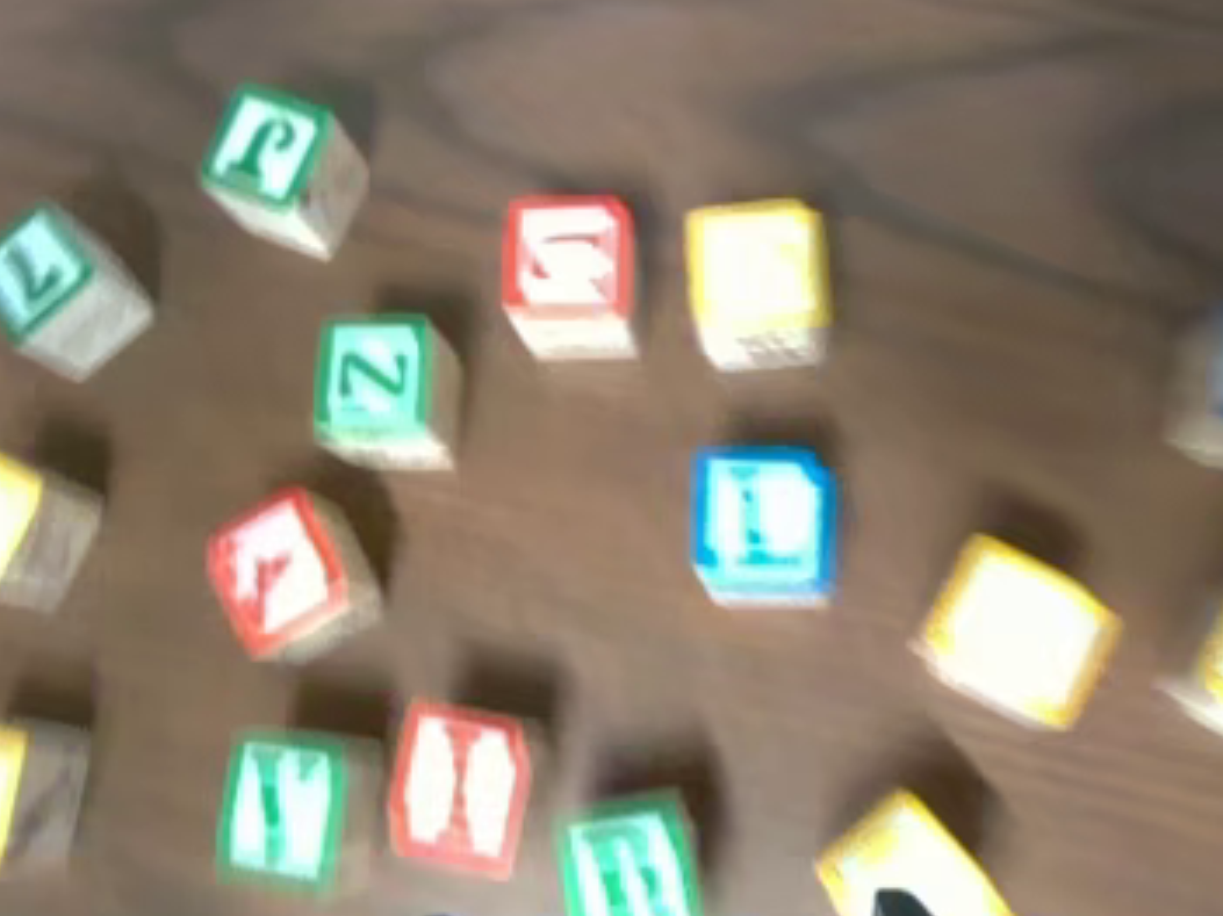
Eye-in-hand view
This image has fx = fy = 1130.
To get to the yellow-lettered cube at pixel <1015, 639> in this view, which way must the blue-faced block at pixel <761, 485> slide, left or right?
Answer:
Right
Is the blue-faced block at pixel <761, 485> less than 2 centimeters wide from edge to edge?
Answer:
No
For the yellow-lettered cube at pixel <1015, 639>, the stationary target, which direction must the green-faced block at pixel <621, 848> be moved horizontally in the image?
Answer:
Right
